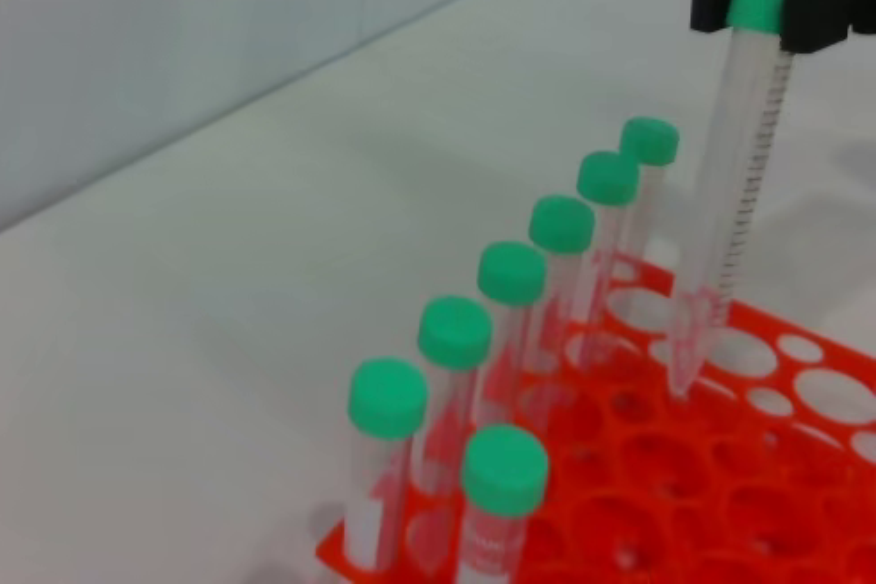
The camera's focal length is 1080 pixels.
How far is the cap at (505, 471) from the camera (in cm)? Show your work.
True size: about 2.2 cm
Endpoints: (499, 515), (512, 425)
Size in the image = sqrt((512 - 499)^2 + (515 - 425)^2) = 91 px
Distance from the camera = focal length * true size / size in the image = 1080 * 2.2 / 91 = 26.1 cm
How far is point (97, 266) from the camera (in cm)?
51.6
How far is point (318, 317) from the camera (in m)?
0.494
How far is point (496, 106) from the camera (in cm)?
66.8
